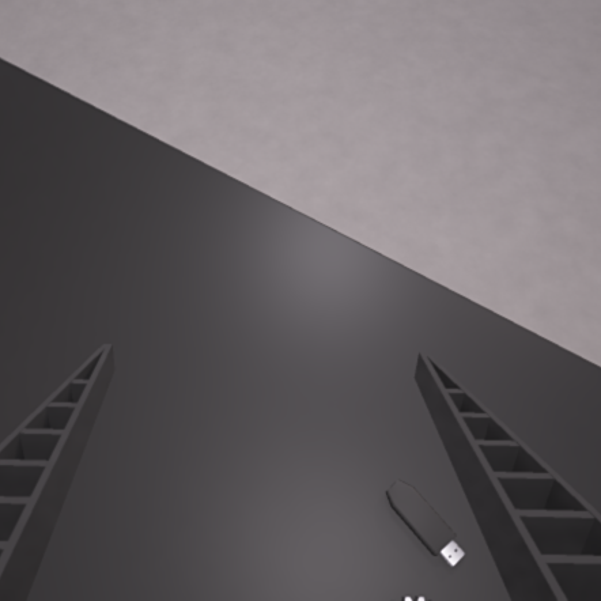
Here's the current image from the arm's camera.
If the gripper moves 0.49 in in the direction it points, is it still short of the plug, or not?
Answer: Yes.
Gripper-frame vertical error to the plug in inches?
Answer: down 4.0
